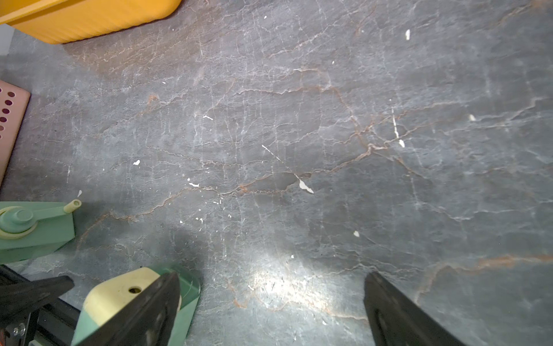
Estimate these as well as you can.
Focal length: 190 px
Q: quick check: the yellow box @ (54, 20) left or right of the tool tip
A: Left
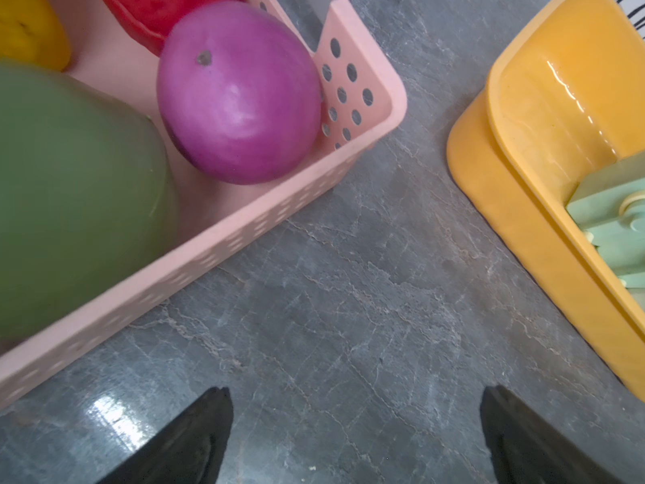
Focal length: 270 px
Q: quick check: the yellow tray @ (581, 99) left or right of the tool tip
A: Right
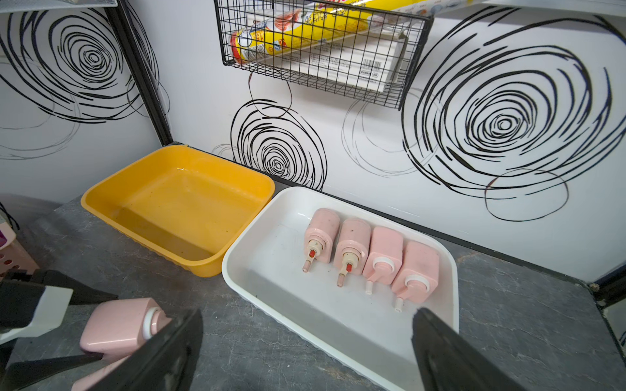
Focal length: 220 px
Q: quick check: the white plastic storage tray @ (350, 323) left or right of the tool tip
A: Right
